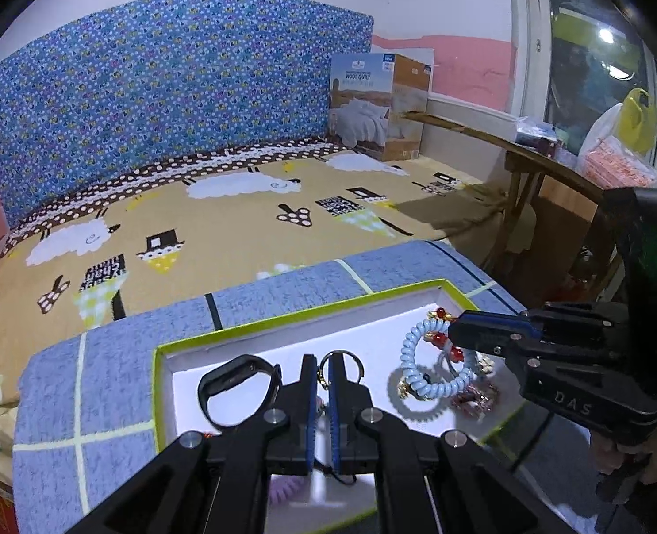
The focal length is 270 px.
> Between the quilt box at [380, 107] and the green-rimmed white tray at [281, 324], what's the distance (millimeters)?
1112
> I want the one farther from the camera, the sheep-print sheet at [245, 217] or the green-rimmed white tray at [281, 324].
sheep-print sheet
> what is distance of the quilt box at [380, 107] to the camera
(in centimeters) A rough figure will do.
101
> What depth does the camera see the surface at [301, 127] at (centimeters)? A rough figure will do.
125
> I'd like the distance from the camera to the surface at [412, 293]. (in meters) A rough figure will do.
0.26
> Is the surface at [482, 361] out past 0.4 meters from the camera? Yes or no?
no
